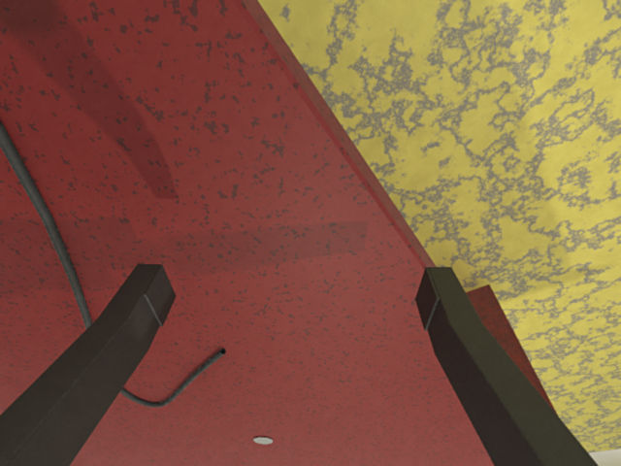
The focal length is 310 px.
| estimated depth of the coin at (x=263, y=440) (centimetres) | 37.6 |
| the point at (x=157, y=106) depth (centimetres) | 12.5 |
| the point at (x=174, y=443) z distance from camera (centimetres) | 40.3 |
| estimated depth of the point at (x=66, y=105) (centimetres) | 12.6 |
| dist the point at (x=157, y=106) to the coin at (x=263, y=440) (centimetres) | 39.3 |
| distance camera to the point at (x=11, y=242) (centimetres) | 17.7 |
